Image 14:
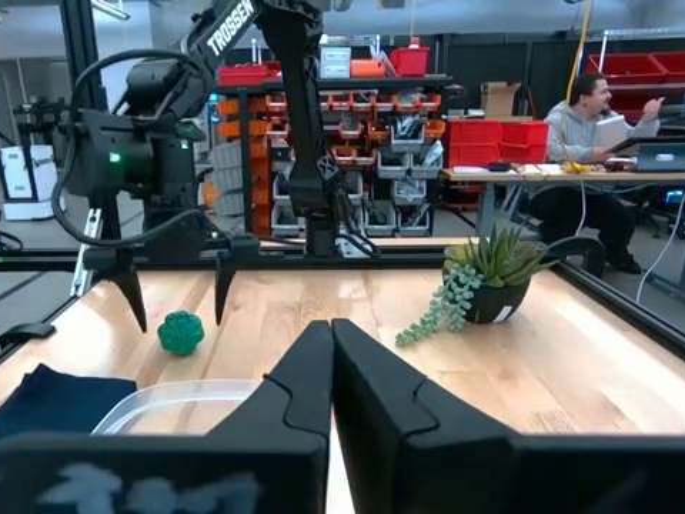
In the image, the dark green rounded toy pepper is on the left.
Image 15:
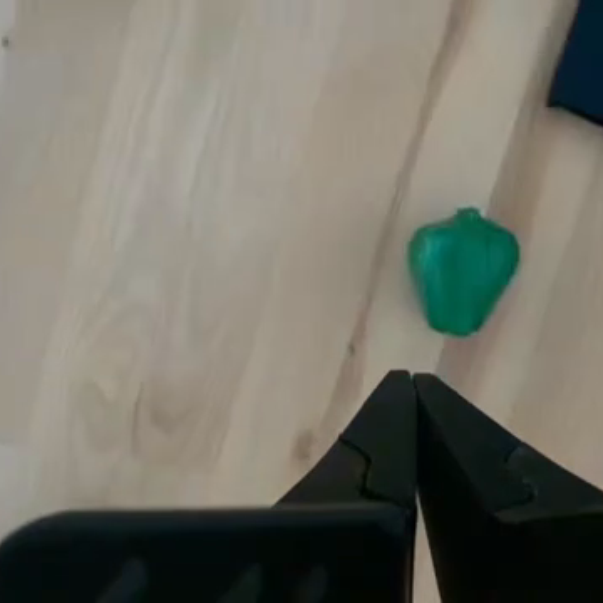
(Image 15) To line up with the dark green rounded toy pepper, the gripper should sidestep right.
